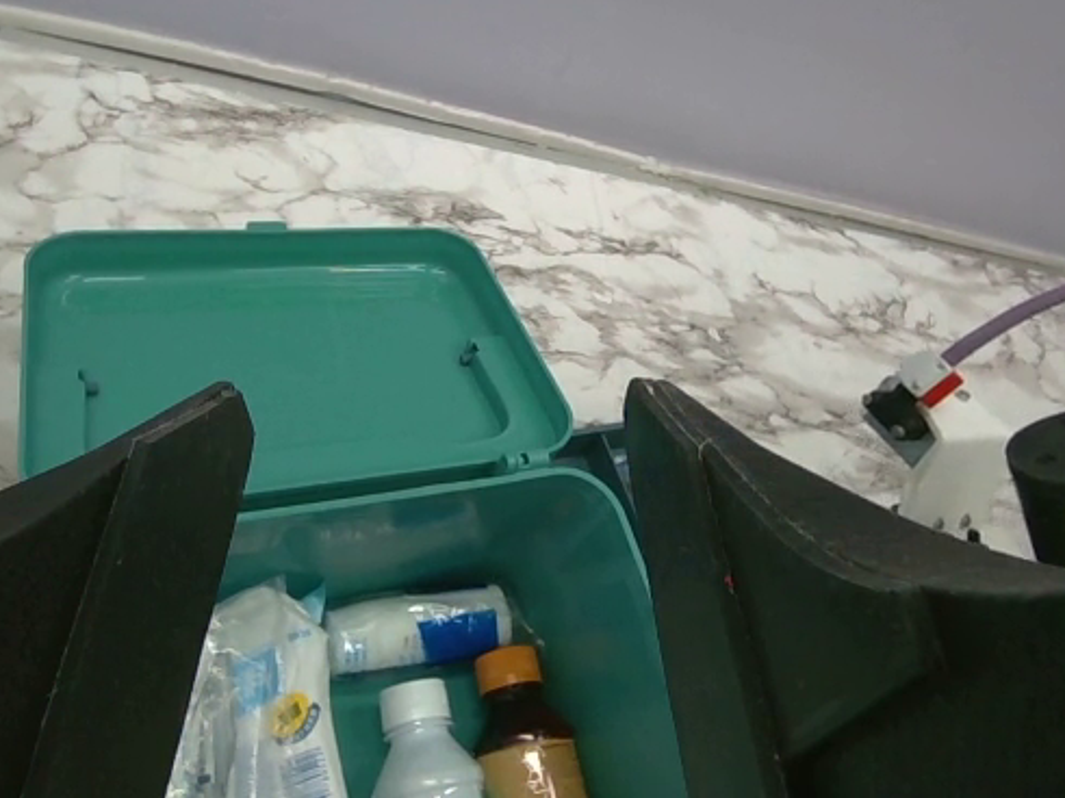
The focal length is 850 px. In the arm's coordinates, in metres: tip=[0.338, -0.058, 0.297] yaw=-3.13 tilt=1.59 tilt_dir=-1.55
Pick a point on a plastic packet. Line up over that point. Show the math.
Plastic packet: at (259, 742)
Going straight down, the gripper lands at: (268, 713)
Error right in the image ≈ -0.002 m
Error up in the image ≈ -0.009 m
Image right, in the arm's axes = (cos(yaw), sin(yaw)) = (cos(-3.13), sin(-3.13)) = (-1.000, -0.012)
Image up, in the arm's axes = (-sin(yaw), cos(yaw)) = (0.012, -1.000)
Move = error right * image right + error up * image up = -0.002 * (-1.000, -0.012) + (-0.009) * (0.012, -1.000) = (0.002, 0.009) m
Target = tip + move = (0.338, -0.058) + (0.002, 0.009) = (0.340, -0.049) m
Length of the move = sqrt(0.002^2 + 0.009^2) = 0.009 m
Already lined up (within 0.02 m)? 0.009 < 0.02, so yes
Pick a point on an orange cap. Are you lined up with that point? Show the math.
Orange cap: at (504, 666)
Going straight down, the gripper lands at: (268, 713)
Error right in the image ≈ 0.103 m
Error up in the image ≈ 0.038 m
Image right, in the arm's axes = (cos(yaw), sin(yaw)) = (cos(-3.13), sin(-3.13)) = (-1.000, -0.012)
Image up, in the arm's axes = (-sin(yaw), cos(yaw)) = (0.012, -1.000)
Move = error right * image right + error up * image up = 0.103 * (-1.000, -0.012) + 0.038 * (0.012, -1.000) = (-0.103, -0.039) m
Target = tip + move = (0.338, -0.058) + (-0.103, -0.039) = (0.235, -0.097) m
Length of the move = sqrt((-0.103)^2 + (-0.039)^2) = 0.110 m
Lined up (within 0.02 m)? 0.110 >= 0.02, so no
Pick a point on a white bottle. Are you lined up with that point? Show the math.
White bottle: at (428, 768)
Going straight down, the gripper lands at: (268, 713)
Error right in the image ≈ 0.069 m
Error up in the image ≈ -0.006 m
Image right, in the arm's axes = (cos(yaw), sin(yaw)) = (cos(-3.13), sin(-3.13)) = (-1.000, -0.012)
Image up, in the arm's axes = (-sin(yaw), cos(yaw)) = (0.012, -1.000)
Move = error right * image right + error up * image up = 0.069 * (-1.000, -0.012) + (-0.006) * (0.012, -1.000) = (-0.069, 0.005) m
Target = tip + move = (0.338, -0.058) + (-0.069, 0.005) = (0.269, -0.053) m
Length of the move = sqrt((-0.069)^2 + 0.005^2) = 0.069 m
Lined up (within 0.02 m)? 0.069 >= 0.02, so no
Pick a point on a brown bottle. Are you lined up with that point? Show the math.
Brown bottle: at (528, 760)
Going straight down, the gripper lands at: (268, 713)
Error right in the image ≈ 0.110 m
Error up in the image ≈ -0.001 m
Image right, in the arm's axes = (cos(yaw), sin(yaw)) = (cos(-3.13), sin(-3.13)) = (-1.000, -0.012)
Image up, in the arm's axes = (-sin(yaw), cos(yaw)) = (0.012, -1.000)
Move = error right * image right + error up * image up = 0.110 * (-1.000, -0.012) + (-0.001) * (0.012, -1.000) = (-0.110, 0.000) m
Target = tip + move = (0.338, -0.058) + (-0.110, 0.000) = (0.228, -0.058) m
Length of the move = sqrt((-0.110)^2 + 0.000^2) = 0.110 m
Lined up (within 0.02 m)? 0.110 >= 0.02, so no
